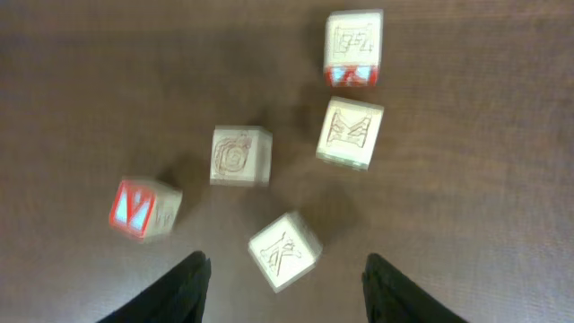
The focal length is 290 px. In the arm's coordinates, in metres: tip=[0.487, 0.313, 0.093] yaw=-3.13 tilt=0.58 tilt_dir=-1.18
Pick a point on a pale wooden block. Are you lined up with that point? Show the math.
Pale wooden block: at (285, 247)
Going straight down, the gripper lands at: (320, 230)
Gap right in the image ≈ -0.016 m
Gap up in the image ≈ -0.006 m
Image right, in the arm's axes = (cos(yaw), sin(yaw)) = (cos(-3.13), sin(-3.13)) = (-1.000, -0.012)
Image up, in the arm's axes = (-sin(yaw), cos(yaw)) = (0.012, -1.000)
Move = gap right × image right + gap up × image up = -0.016 × (-1.000, -0.012) + (-0.006) × (0.012, -1.000) = (0.016, 0.006) m
New position = tip + move = (0.487, 0.313) + (0.016, 0.006) = (0.503, 0.319) m
Distance to move = √(0.016² + 0.006²) = 0.017 m
Lined up (within 0.02 m)? 0.017 < 0.02, so yes
